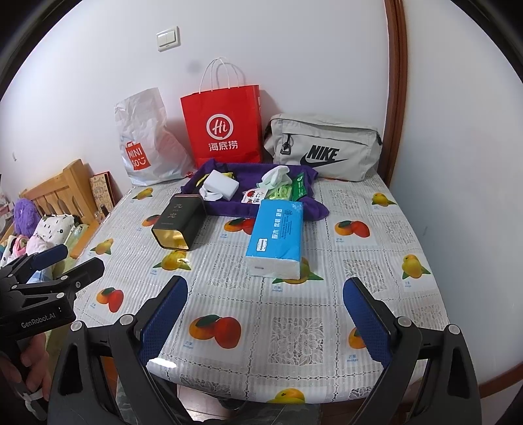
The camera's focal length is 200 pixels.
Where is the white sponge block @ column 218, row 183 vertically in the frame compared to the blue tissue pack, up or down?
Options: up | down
up
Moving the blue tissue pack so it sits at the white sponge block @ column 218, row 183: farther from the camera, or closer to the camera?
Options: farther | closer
farther
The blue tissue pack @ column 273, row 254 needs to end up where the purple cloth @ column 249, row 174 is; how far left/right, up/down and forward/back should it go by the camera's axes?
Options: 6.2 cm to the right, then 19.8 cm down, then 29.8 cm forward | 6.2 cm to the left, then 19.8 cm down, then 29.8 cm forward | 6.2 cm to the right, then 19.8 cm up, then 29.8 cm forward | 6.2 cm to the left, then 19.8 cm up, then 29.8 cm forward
6.2 cm to the left, then 19.8 cm up, then 29.8 cm forward
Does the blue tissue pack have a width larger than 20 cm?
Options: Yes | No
No
